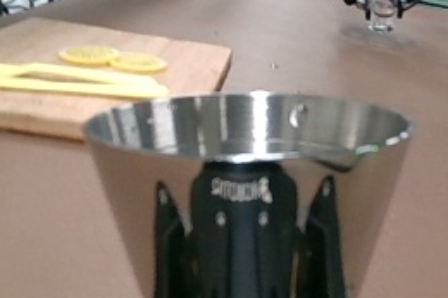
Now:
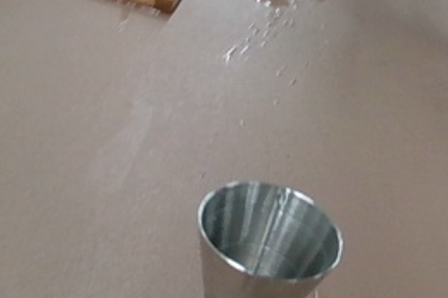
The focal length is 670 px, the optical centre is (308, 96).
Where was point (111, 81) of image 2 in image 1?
[119, 252]
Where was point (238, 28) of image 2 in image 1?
hidden
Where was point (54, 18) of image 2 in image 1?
[39, 179]
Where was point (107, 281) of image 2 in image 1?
out of view
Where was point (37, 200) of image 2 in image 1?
out of view
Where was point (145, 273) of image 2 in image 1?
out of view
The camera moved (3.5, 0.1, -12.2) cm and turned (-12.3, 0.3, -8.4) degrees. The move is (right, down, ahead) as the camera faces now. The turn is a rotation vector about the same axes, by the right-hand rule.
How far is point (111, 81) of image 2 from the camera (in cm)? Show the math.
In image 1: (119, 252)
Lens distortion: small
Without the rotation = (119, 252) rotated by (12.3, -0.3, 8.4) degrees = (109, 77)
Parallax in y = 77 - 81 = -4 px, too small to triangulate
Depth by eye ≈ 48.0 cm
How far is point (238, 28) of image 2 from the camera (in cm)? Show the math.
In image 1: hidden, so can't triangulate
Depth by eye ≈ 63.0 cm
